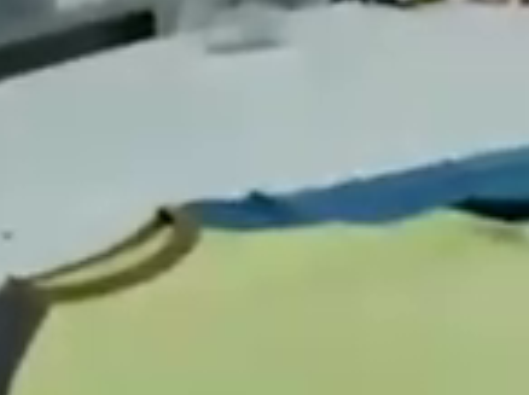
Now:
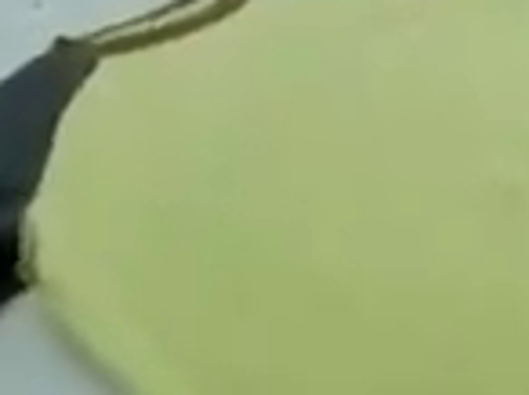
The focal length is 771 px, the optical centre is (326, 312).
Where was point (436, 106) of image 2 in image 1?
out of view
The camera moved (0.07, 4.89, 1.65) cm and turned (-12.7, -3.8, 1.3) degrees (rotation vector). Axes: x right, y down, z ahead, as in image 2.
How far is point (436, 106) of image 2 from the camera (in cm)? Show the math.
In image 1: out of view, so can't triangulate
Depth by eye ≈ 30.6 cm
